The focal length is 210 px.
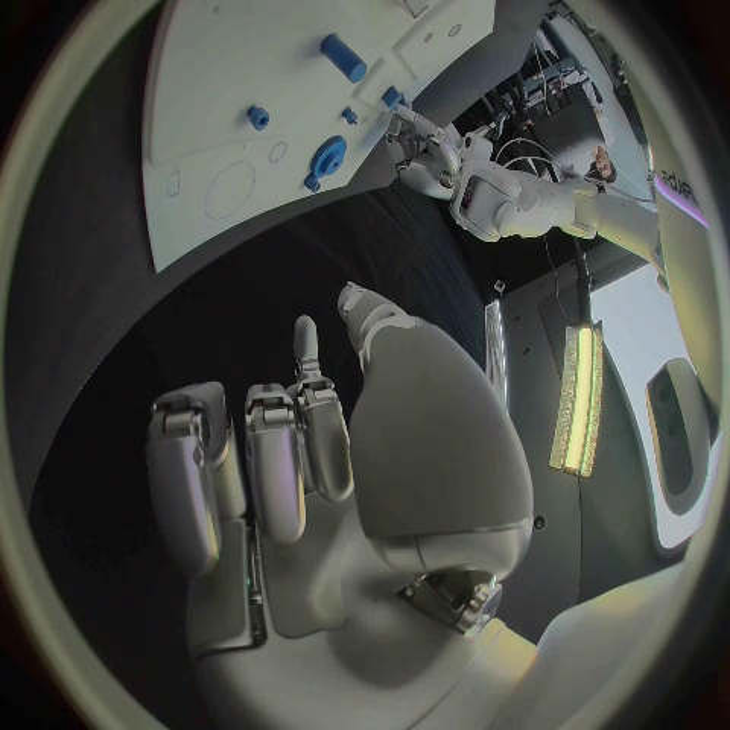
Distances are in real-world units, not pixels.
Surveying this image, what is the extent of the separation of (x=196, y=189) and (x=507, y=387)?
266.8 centimetres

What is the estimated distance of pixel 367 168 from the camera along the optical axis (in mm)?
426

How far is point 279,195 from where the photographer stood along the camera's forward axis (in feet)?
0.790

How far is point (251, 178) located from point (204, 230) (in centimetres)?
7.0

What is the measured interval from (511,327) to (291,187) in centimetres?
307.8

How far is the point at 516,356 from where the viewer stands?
2092mm

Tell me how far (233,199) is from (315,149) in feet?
0.397

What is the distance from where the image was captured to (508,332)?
2.371 m

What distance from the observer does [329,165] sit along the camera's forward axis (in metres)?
0.240

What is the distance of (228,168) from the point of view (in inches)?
5.35

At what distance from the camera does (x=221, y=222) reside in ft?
0.618

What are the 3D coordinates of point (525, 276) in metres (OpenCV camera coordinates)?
(2.589, -1.097, 2.452)

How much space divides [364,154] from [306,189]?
14.4cm

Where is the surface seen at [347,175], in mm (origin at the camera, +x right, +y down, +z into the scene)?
(-24, -314, 357)

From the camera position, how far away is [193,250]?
187 mm

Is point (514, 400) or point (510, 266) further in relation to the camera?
point (510, 266)

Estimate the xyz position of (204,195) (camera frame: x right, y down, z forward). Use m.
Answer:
(-0.148, -0.129, 0.136)

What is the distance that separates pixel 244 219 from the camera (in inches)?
8.73

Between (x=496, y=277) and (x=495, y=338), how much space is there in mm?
829
